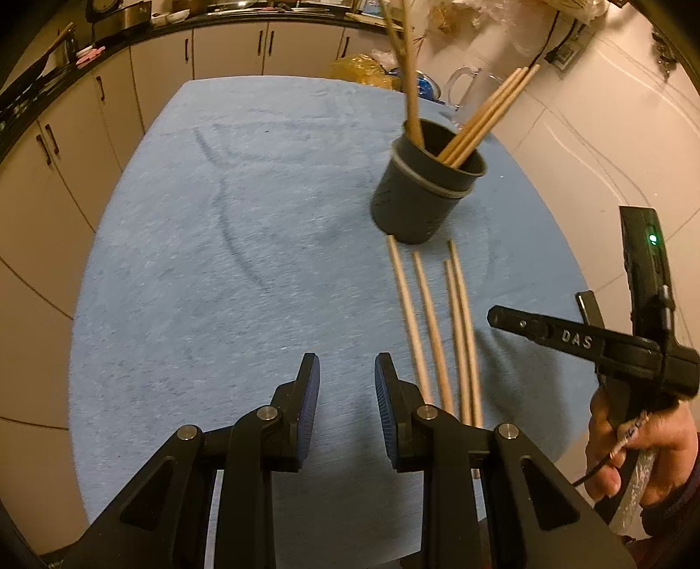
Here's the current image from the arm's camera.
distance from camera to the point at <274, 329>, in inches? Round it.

7 in

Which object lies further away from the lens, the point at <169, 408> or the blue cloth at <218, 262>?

the blue cloth at <218, 262>

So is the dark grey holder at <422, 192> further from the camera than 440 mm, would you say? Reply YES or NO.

NO

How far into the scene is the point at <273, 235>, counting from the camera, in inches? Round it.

9 in

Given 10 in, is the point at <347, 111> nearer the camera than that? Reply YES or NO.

NO

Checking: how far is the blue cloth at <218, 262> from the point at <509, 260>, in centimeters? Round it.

32 cm

